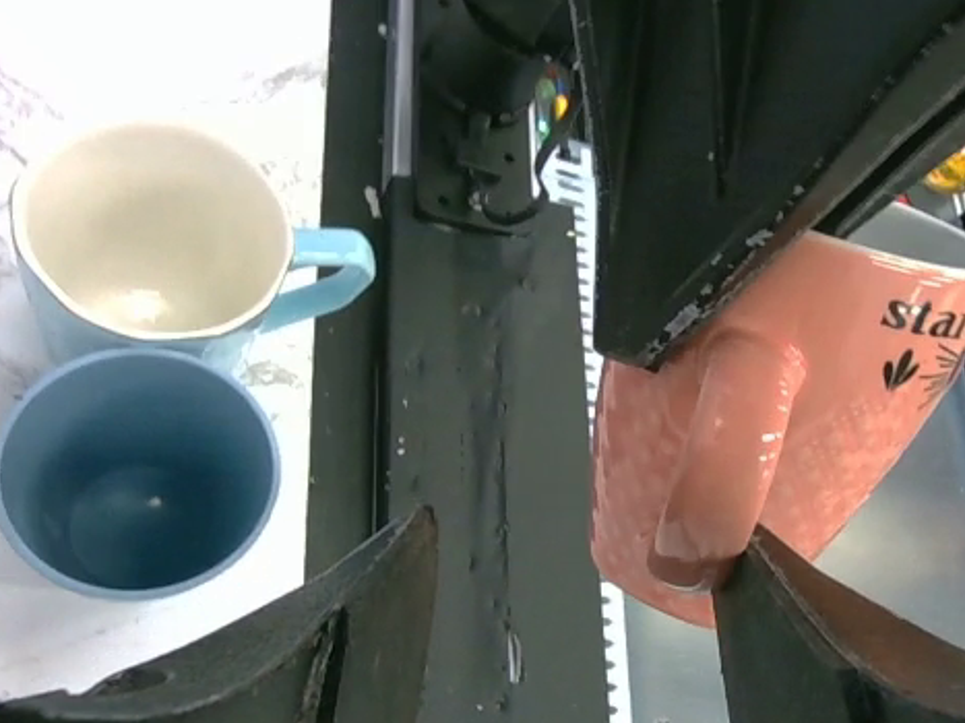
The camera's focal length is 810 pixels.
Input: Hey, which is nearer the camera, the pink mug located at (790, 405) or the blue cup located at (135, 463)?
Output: the pink mug
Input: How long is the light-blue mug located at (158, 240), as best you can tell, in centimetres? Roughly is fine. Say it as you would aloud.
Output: eleven centimetres
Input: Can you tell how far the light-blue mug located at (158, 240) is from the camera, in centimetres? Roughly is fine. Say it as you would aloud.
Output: thirty-two centimetres
